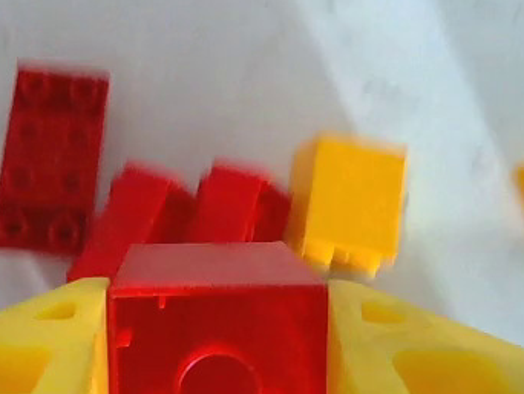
The arm sets a ruler down so it separates the red lego at x=49, y=169 from the yellow lego at x=345, y=180. Which side of the ruler is the red lego at x=49, y=169 on in the image, right or left? left
From the camera's view, which side of the yellow lego at x=345, y=180 should you push, left or right, to slide it toward the red lego at x=49, y=169? right
